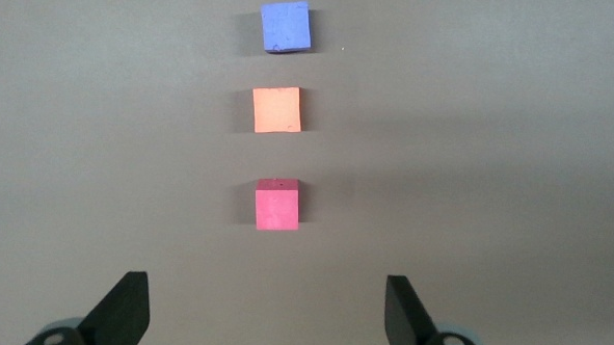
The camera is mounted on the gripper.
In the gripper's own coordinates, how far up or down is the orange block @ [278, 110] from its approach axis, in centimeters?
7.6 centimeters up

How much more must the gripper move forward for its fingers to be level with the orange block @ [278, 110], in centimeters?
approx. 38.8 centimeters

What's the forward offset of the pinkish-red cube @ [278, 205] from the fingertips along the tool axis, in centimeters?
approx. 40.3 centimeters

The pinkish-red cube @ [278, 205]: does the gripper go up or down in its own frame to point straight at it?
down

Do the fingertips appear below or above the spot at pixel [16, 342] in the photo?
above

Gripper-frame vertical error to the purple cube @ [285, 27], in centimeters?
18.5 centimeters up

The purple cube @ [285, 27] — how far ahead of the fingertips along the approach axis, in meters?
approx. 0.383 meters

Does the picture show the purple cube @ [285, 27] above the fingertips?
yes

